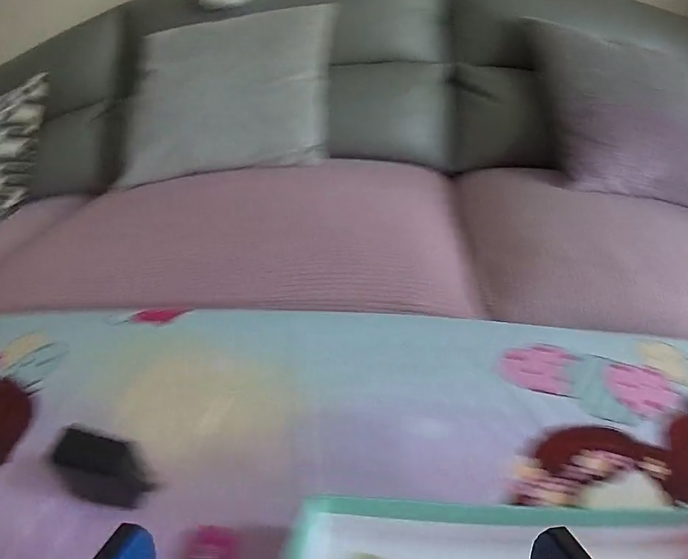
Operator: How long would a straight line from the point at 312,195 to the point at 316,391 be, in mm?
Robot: about 418mm
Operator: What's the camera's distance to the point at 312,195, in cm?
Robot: about 66.5cm
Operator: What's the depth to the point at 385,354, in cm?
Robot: about 33.2cm
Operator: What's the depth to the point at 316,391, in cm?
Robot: about 30.0cm
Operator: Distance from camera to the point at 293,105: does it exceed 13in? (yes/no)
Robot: yes
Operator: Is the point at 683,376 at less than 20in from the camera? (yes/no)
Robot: yes
